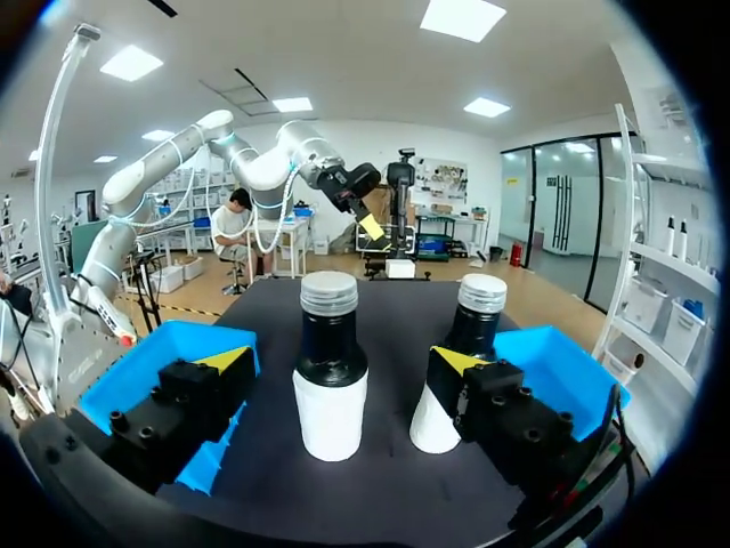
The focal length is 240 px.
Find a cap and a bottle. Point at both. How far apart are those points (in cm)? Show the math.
Cap: pixel (327, 293), depth ~ 15.1 cm
Bottle: pixel (331, 373), depth ~ 15.9 cm
Gap across the image ~ 5.9 cm
Depth gap = 15.9 - 15.1 = 0.8 cm
Distance = sqrt(gap across the image**2 + depth gap**2) = sqrt(5.9**2 + 0.8**2) = 6.0 cm
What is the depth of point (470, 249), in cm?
423.1
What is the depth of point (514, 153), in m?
3.513
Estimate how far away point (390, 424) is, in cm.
24.7
